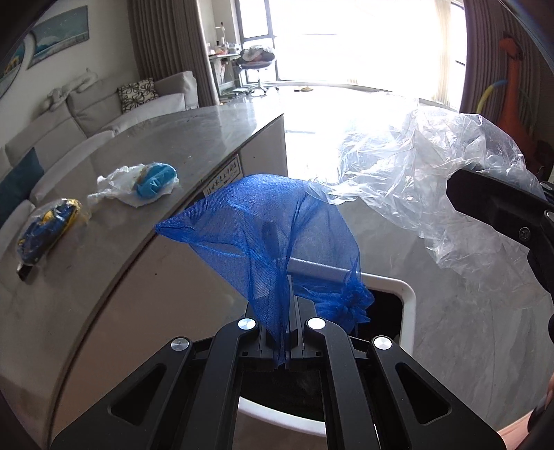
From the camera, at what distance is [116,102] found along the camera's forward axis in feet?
4.076

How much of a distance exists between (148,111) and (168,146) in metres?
1.395

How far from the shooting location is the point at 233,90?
2733mm

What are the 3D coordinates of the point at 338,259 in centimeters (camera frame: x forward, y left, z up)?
(12.1, -3.6, -1.6)

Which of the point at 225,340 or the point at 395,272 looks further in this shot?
the point at 395,272

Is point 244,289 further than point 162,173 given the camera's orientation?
No

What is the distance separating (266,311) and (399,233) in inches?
27.10

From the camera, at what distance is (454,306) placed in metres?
0.427

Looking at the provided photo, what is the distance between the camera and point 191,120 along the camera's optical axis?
416 millimetres

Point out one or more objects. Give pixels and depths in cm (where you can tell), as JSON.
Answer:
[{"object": "blue mesh bag", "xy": [263, 228]}, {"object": "white trash bin", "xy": [409, 305], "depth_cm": 20.7}, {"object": "blue wad", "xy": [145, 183], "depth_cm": 18.7}, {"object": "grey table", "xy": [104, 242], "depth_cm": 16.0}]

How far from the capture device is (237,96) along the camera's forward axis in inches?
101.71

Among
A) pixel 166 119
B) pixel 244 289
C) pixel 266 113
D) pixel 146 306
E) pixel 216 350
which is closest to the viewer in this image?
pixel 216 350

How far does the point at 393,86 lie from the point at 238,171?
364.7 cm

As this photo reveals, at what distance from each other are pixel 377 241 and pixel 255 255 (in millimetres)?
620

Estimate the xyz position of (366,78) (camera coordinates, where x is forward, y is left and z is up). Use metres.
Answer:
(2.516, -1.416, 2.452)

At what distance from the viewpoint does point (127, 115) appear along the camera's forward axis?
111.0 centimetres

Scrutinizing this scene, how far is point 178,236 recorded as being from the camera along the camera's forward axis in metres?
0.096

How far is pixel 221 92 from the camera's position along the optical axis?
8.651 feet
